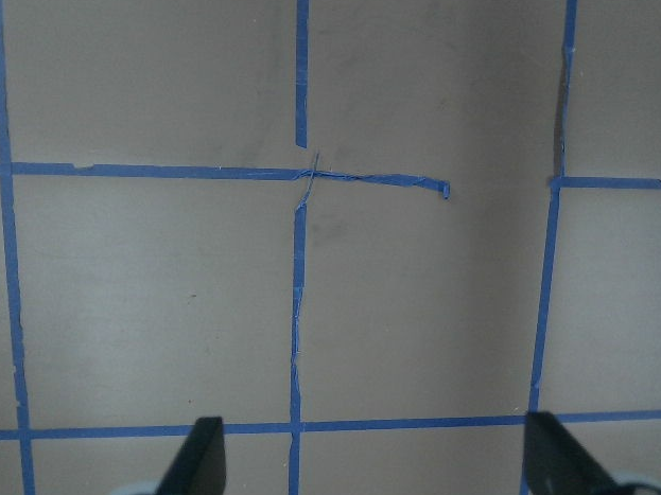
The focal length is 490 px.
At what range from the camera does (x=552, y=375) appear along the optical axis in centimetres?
49.1

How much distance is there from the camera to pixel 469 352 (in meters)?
0.478

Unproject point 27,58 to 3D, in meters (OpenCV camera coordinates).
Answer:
(-0.243, -0.151, 0.394)

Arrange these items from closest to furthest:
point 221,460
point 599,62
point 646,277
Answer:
point 221,460 < point 599,62 < point 646,277

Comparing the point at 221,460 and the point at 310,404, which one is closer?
the point at 221,460

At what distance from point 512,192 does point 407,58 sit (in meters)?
0.154

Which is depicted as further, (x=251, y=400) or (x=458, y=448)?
(x=458, y=448)

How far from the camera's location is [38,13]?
1.278 ft

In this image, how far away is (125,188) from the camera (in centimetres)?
41.9

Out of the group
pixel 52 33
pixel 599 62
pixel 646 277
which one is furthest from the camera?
pixel 646 277

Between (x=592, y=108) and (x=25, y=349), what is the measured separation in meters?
0.552

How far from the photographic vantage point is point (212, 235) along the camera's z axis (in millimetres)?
433

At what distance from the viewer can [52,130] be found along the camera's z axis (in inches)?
15.96

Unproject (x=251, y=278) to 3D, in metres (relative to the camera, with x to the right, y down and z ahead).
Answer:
(-0.071, 0.028, 0.443)

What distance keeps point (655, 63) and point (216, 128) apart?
400 millimetres

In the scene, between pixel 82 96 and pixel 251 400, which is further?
pixel 251 400

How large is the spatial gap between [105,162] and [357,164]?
0.213 meters

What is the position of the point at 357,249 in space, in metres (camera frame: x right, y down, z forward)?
(0.024, 0.002, 0.449)

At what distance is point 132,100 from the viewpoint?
1.337ft

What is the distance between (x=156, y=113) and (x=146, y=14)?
0.257 feet

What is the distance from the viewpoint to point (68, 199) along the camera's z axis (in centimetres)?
41.6

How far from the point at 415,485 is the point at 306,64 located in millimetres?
419

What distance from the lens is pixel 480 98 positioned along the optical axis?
436 millimetres
